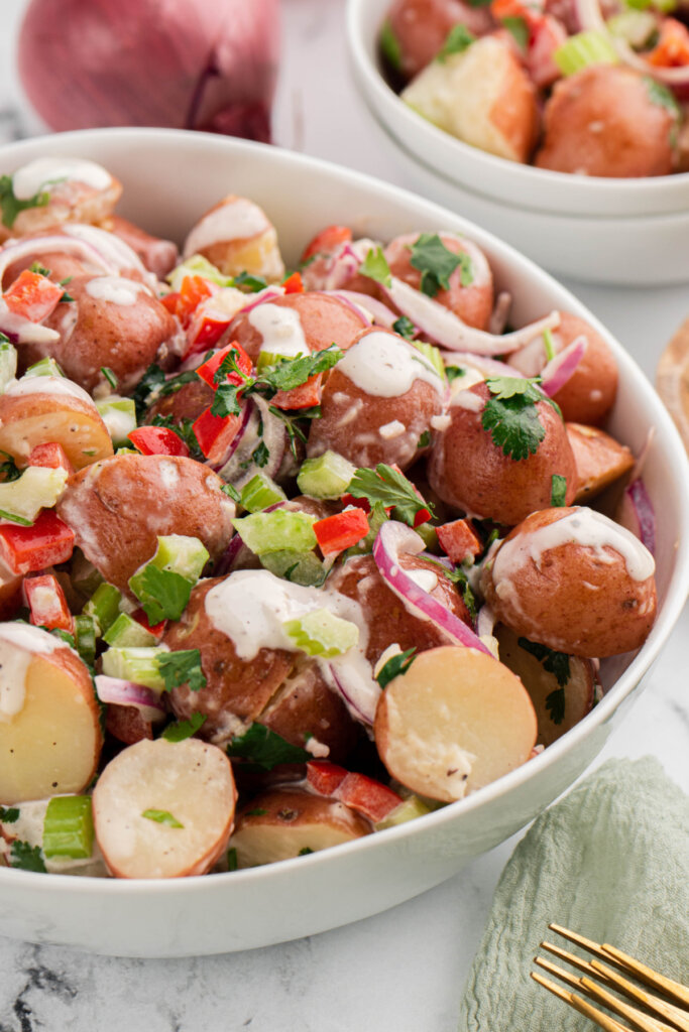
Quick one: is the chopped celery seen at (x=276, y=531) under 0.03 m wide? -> yes
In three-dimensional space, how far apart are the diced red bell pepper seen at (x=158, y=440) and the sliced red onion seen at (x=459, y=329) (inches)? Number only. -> 4.5
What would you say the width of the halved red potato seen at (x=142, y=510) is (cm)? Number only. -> 3.7
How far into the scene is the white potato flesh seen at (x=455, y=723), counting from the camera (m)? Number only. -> 0.414
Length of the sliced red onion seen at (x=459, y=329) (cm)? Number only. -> 5.5
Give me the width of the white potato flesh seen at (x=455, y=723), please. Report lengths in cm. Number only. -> 4.0
